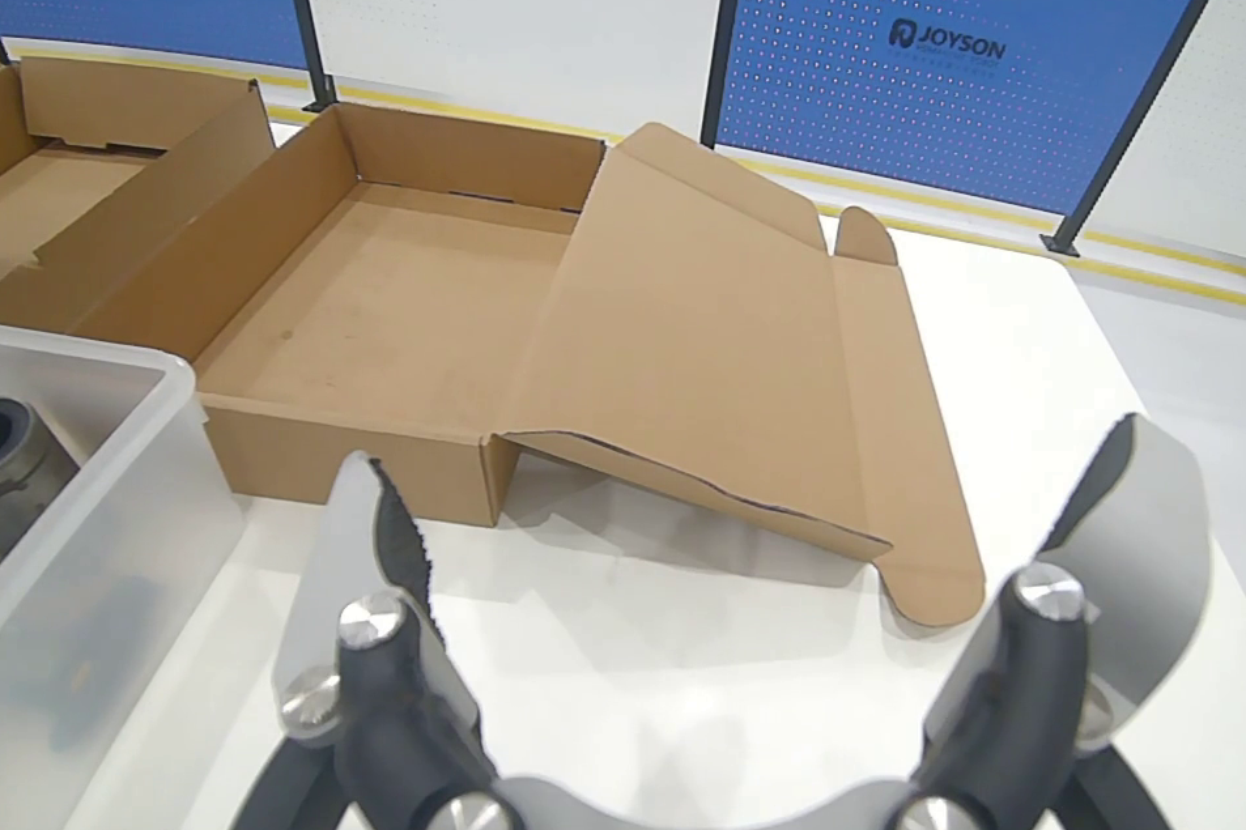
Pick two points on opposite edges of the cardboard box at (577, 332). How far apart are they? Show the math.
True size ≈ 47.7 cm
Edge pixels: (158, 251), (934, 402)
Size in the image = √((934 - 158)² + (402 - 251)²) = 791 px
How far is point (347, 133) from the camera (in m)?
0.48
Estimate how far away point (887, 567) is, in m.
0.33
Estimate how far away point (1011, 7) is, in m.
1.93
